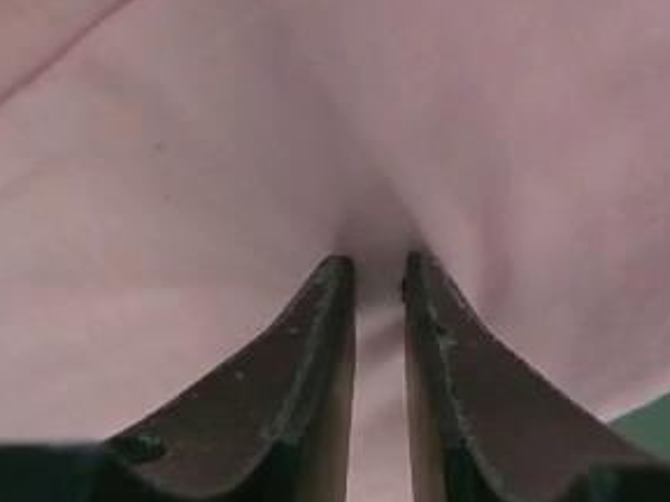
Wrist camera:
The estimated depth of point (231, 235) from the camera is 0.146 m.
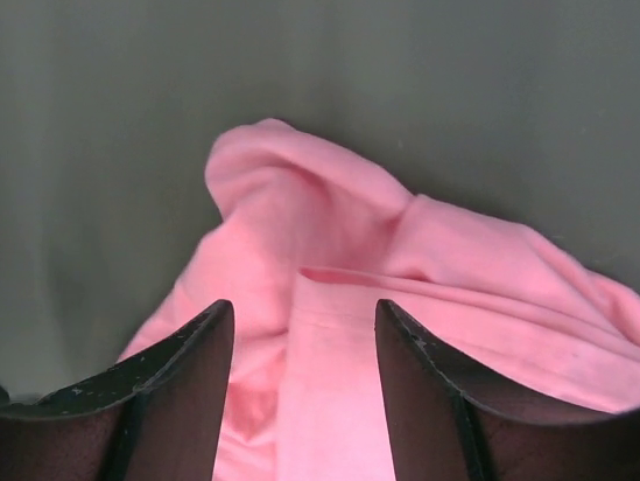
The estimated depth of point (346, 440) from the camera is 0.210 m.
